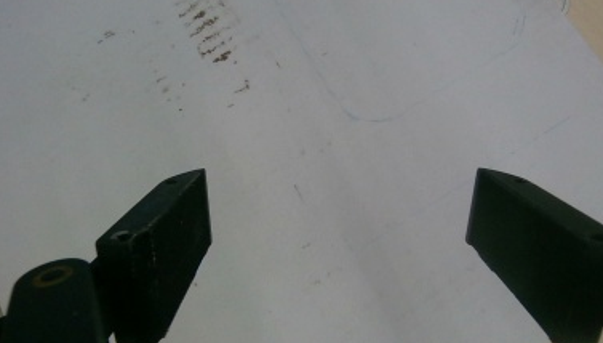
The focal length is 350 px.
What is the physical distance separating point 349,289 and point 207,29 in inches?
9.48

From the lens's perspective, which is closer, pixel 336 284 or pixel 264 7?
pixel 336 284

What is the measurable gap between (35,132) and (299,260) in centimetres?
24.0

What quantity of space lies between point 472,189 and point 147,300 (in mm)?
252

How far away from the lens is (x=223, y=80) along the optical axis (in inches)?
11.31

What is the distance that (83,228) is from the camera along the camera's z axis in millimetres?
272

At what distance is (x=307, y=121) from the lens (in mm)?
278

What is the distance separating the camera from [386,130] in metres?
0.27

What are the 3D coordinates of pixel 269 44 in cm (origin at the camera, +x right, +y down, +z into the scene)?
(-2.7, -10.7, 29.1)

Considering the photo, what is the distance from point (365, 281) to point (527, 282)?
0.606ft

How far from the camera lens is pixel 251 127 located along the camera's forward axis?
27.9cm

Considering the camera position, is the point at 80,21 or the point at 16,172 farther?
the point at 80,21

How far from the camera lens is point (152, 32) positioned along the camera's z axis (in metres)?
0.30

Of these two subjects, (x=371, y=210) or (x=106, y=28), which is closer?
(x=371, y=210)

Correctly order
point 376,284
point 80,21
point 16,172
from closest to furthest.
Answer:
point 376,284 < point 16,172 < point 80,21

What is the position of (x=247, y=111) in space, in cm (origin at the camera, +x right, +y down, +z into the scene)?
(-4.4, -4.9, 28.2)

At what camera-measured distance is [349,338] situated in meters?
0.25

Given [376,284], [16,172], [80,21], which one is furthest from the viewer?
[80,21]

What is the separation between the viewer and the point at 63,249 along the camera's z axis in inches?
10.62

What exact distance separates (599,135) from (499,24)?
0.12 meters

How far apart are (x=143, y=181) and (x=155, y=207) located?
8.64 inches

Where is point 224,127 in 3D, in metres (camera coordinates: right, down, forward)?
(-0.061, -0.035, 0.280)

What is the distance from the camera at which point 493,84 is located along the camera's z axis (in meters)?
0.28
